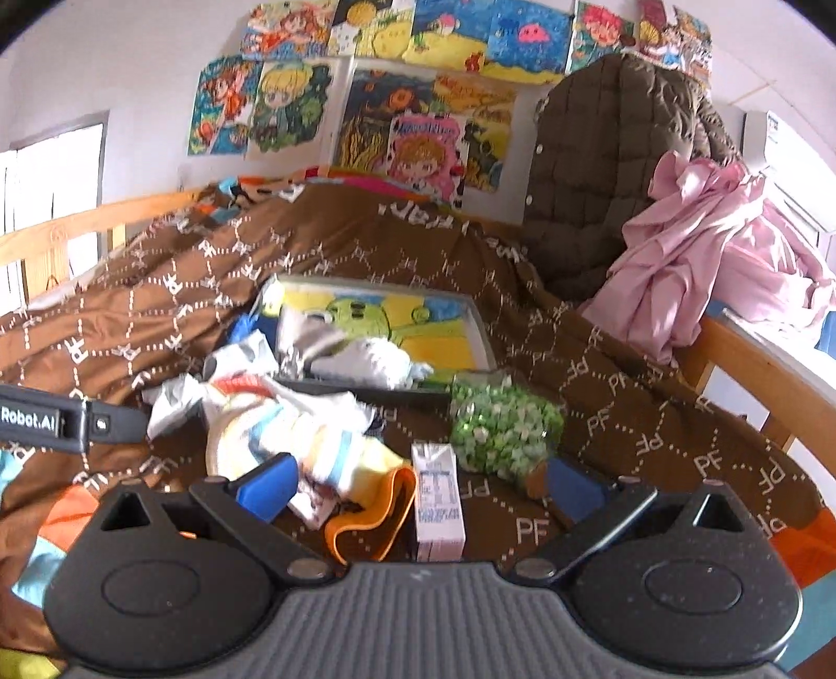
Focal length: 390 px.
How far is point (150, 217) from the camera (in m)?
0.754
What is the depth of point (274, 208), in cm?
73.2
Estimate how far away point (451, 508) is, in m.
0.305
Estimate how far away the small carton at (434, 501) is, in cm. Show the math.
Actual size ~ 4.0 cm
Edge pixels: (414, 503), (461, 500)
Size in the image = sqrt((461 - 414)**2 + (503 - 500)**2) = 47 px
Depth = focal length * actual size / size in the image = 390 * 4.0 / 47 = 33.2 cm
